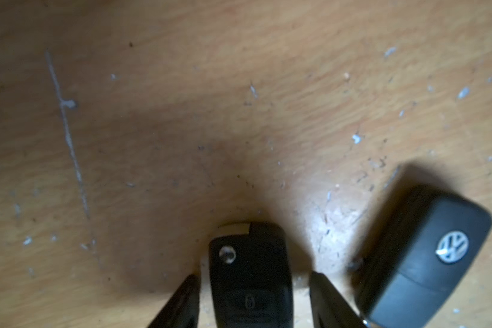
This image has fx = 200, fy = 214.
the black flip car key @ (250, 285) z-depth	7 centimetres
